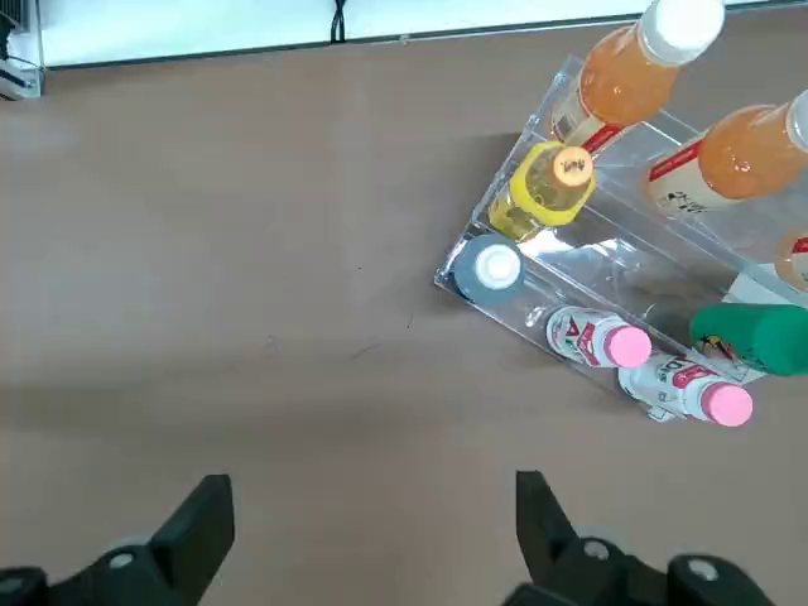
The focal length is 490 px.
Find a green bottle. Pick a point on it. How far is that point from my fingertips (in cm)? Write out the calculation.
Where the fingertips would meet: pixel (378, 476), depth ≈ 15.6 cm
Green bottle: pixel (766, 335), depth ≈ 43.2 cm
Forward = object depth − fingertip depth = 43.2 − 15.6 = 27.6 cm
Right of the fingertips ≈ 33.0 cm
Down from the fingertips ≈ -2.8 cm
Distance = √(forward² + right² + down²) = √(27.6² + 33.0² + (-2.8)²) = 43.1 cm
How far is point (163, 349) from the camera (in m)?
0.67
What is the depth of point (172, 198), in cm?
66.6
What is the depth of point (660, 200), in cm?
42.5
